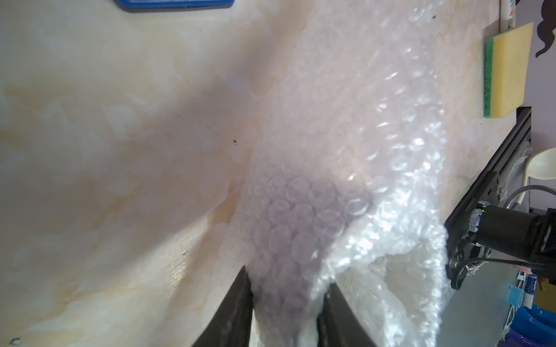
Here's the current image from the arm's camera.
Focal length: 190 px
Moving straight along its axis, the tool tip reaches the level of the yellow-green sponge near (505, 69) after 25 cm.
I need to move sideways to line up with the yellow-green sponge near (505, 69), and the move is 33 cm right.
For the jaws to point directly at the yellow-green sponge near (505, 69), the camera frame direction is up.
